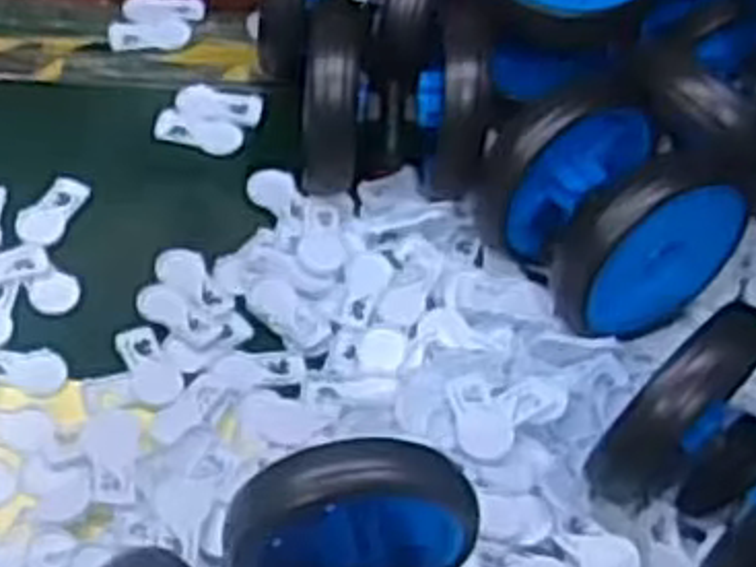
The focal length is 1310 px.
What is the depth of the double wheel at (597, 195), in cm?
85.1
